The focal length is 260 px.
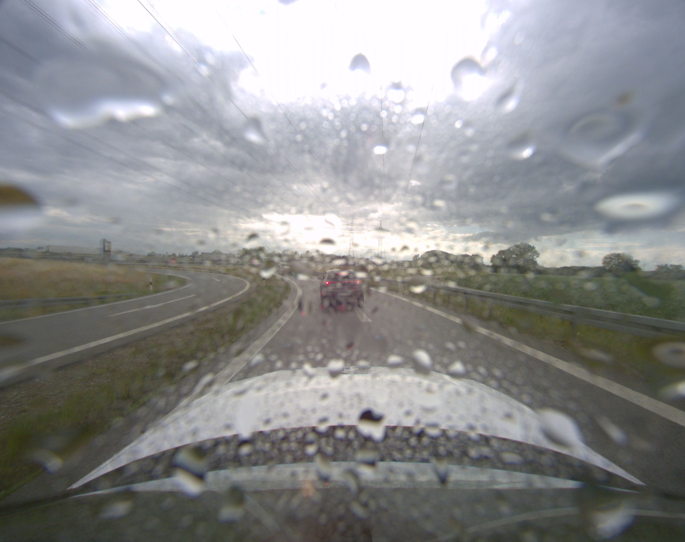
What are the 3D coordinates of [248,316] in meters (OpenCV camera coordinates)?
(-3.10, 1.46, 8.07)

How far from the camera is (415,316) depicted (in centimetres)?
791

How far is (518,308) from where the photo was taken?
654 cm

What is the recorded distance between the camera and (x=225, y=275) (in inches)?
1645

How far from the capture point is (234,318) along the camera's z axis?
24.8 feet

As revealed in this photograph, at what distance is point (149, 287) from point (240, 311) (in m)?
18.3

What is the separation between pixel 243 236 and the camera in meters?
34.0

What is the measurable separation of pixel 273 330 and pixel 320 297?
3.19 meters

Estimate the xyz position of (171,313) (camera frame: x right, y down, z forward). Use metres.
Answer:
(-5.95, 1.46, 8.69)

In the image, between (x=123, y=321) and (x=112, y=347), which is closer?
(x=112, y=347)

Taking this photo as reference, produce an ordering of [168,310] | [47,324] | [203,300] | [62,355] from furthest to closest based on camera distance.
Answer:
1. [203,300]
2. [168,310]
3. [47,324]
4. [62,355]

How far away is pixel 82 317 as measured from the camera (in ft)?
27.6

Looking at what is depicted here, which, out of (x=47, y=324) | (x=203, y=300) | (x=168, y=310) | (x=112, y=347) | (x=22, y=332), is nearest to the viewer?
(x=112, y=347)

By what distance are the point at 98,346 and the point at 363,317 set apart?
600cm

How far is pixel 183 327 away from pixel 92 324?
2.94m

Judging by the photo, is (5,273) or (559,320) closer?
(559,320)

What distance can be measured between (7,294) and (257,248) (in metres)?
24.0

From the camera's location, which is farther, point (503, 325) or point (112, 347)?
point (503, 325)

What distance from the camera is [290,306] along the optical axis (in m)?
11.1

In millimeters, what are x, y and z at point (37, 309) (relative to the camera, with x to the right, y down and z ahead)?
(-13290, 1682, 10983)

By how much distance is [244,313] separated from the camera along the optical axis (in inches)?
335

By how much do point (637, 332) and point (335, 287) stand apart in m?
7.53

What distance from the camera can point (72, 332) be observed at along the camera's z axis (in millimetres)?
6184
